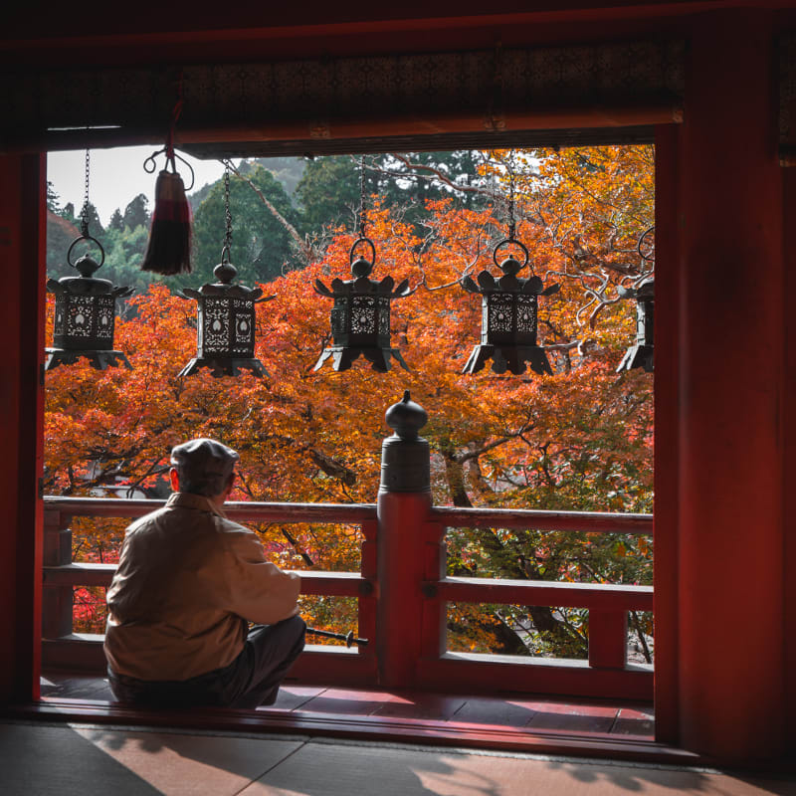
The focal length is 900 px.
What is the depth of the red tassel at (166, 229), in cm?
282.2
